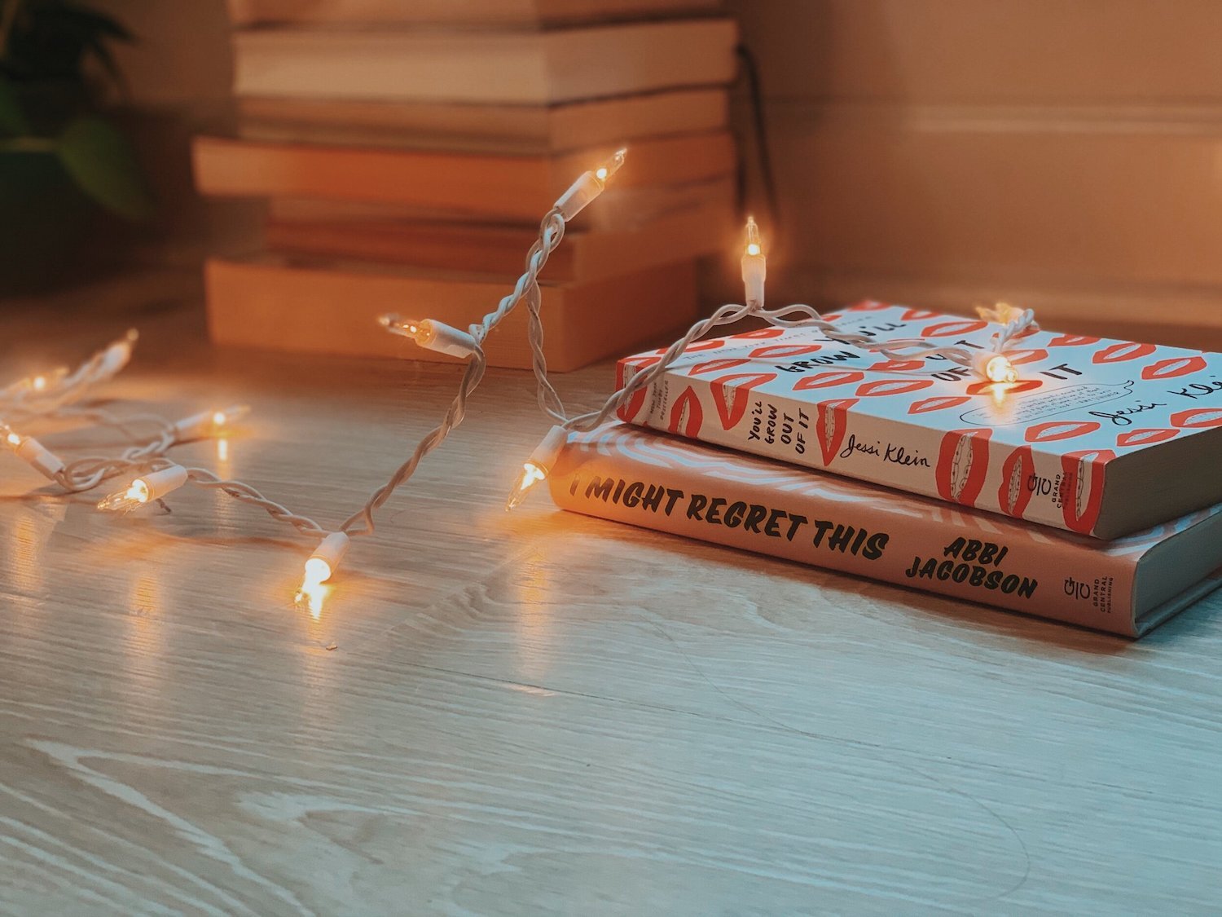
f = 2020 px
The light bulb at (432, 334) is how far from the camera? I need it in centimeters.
61.8

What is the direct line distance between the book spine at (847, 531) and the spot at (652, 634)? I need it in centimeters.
7.5

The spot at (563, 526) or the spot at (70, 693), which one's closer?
spot at (70, 693)

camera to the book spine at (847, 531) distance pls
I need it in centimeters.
64.0

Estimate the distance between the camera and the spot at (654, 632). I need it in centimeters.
61.2

